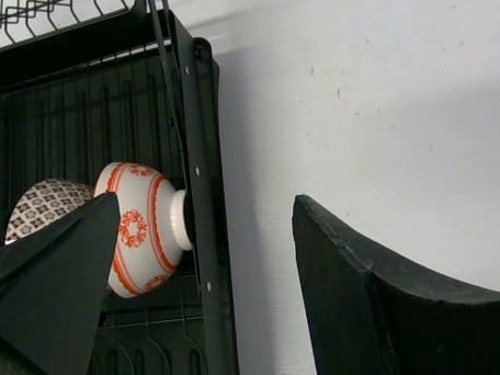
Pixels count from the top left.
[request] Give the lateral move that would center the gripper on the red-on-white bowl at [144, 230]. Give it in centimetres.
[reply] Left: 5.0 cm
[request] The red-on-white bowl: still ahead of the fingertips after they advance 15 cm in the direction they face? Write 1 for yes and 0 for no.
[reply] 0
